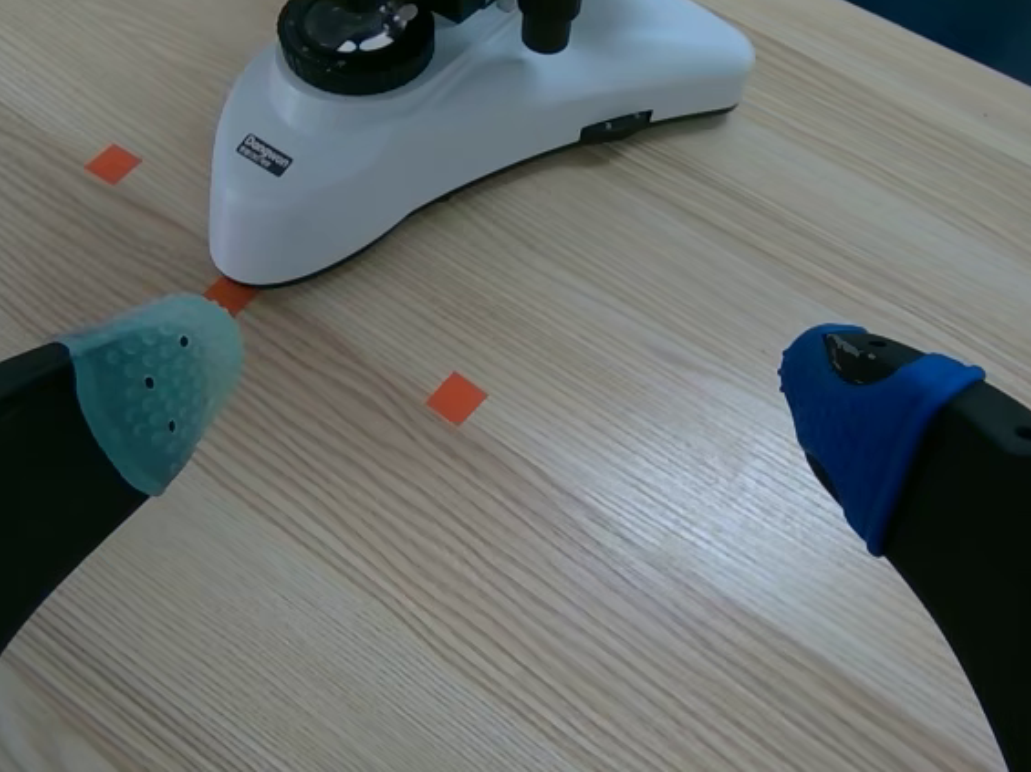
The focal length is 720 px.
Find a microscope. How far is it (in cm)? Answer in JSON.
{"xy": [517, 70], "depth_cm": 33.0}
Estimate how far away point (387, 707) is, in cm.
25.2
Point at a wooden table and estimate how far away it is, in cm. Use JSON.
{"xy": [697, 628], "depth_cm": 27.7}
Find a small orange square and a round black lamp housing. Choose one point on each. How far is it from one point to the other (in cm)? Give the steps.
Small orange square: pixel (455, 398), depth ~ 31.3 cm
Round black lamp housing: pixel (354, 35), depth ~ 28.8 cm
Gap across the image ~ 15.4 cm
Depth gap = 31.3 - 28.8 = 2.5 cm
Distance = sqrt(gap across the image**2 + depth gap**2) = sqrt(15.4**2 + 2.5**2) = 15.6 cm
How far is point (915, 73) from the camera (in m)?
0.455
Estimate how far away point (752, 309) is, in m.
0.352
